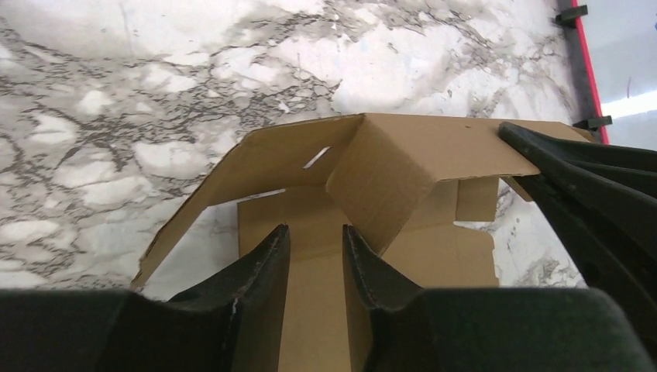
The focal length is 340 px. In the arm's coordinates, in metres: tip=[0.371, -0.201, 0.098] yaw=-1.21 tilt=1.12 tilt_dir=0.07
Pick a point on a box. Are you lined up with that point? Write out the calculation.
Box: pixel (395, 174)
Where the gripper would land, going straight down: (254, 236)
Offset right in the image: about 0.018 m
Offset up in the image: about 0.021 m
Image right, in the arm's axes = (cos(yaw), sin(yaw)) = (cos(-1.21), sin(-1.21)) = (0.353, -0.936)
Image up, in the arm's axes = (-sin(yaw), cos(yaw)) = (0.936, 0.353)
Move = offset right * image right + offset up * image up = 0.018 * (0.353, -0.936) + 0.021 * (0.936, 0.353) = (0.026, -0.009) m
Target = tip + move = (0.371, -0.201) + (0.026, -0.009) = (0.397, -0.210) m
Distance to move = sqrt(0.026^2 + (-0.009)^2) = 0.028 m
Lined up (within 0.02 m)? 0.028 >= 0.02, so no
